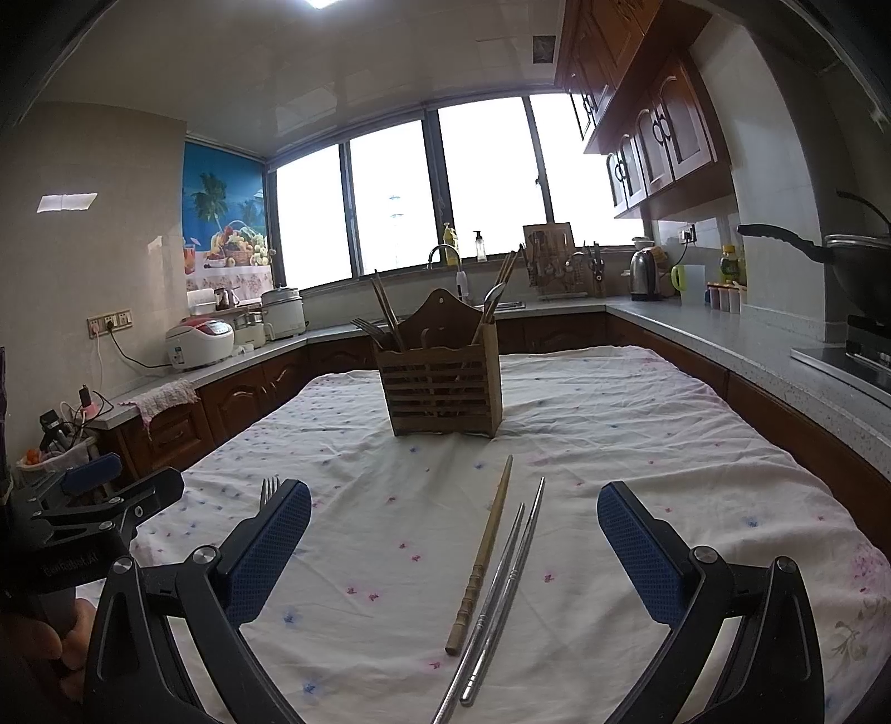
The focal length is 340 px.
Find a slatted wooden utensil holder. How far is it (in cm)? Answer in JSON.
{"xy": [444, 385], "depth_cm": 41.4}
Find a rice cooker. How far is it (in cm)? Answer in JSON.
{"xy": [199, 340], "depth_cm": 115.2}
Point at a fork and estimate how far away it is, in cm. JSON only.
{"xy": [267, 483], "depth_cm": 33.4}
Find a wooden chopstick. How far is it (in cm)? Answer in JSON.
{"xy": [459, 629], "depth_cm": 16.0}
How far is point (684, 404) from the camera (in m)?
0.384
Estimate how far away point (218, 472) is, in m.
0.380
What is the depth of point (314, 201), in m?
2.101
